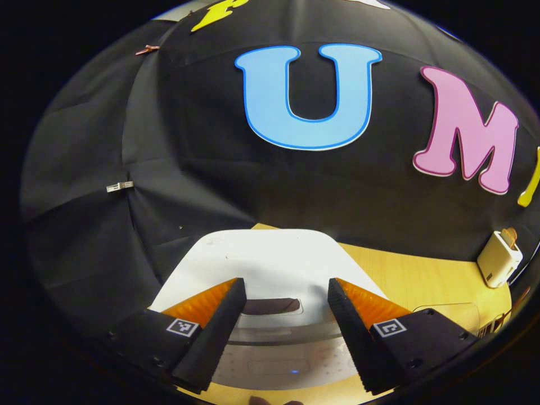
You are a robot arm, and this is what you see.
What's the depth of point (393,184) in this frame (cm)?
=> Its depth is about 34.9 cm.
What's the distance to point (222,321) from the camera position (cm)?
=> 8.5 cm.
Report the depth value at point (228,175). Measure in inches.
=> Looks like 21.2 in.
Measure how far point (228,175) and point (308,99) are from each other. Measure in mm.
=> ~336 mm
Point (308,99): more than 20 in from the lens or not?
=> no
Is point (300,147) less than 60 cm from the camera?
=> yes
